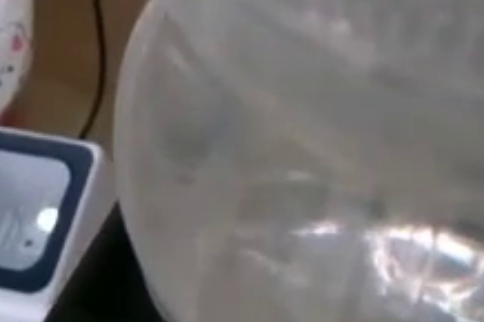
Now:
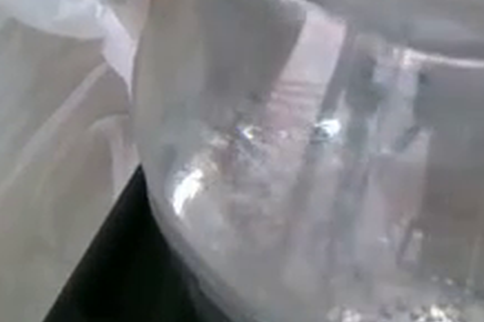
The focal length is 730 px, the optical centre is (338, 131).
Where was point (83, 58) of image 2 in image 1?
out of view
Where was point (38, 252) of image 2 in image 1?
out of view
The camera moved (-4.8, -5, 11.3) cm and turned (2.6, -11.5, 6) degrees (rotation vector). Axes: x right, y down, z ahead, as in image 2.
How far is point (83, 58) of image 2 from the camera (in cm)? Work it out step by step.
Same point in image 1: out of view, so can't triangulate
Depth ≈ 48.2 cm
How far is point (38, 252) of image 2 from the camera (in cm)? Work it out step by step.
Same point in image 1: out of view, so can't triangulate
Depth ≈ 47.8 cm
